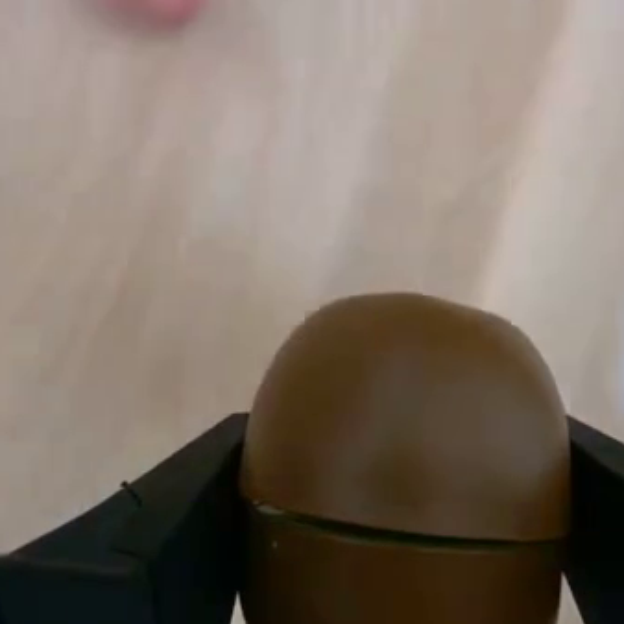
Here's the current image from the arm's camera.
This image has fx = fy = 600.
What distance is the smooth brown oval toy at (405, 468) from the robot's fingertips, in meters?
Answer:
It's 0.033 m.
